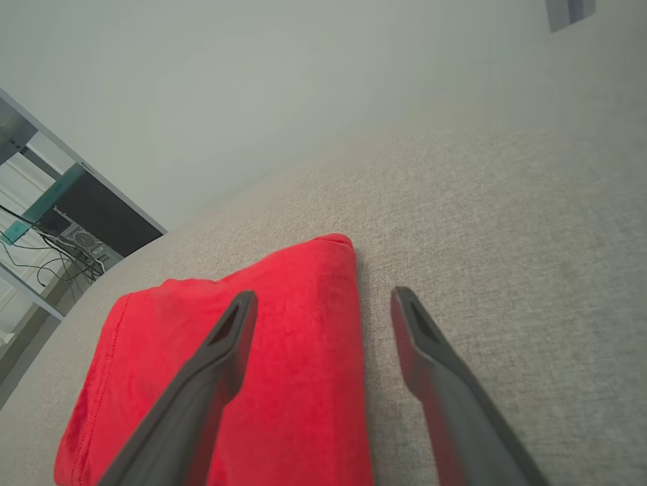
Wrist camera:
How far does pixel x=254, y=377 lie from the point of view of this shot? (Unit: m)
Approx. 0.136 metres
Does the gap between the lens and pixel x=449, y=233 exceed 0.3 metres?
No
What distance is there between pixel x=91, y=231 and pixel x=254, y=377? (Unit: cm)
Approx. 169.3 centimetres
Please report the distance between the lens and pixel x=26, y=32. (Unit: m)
Approx. 0.623 metres
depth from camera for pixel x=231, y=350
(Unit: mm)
Approx. 80 millimetres
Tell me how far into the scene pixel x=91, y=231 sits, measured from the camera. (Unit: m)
Approx. 1.484 metres
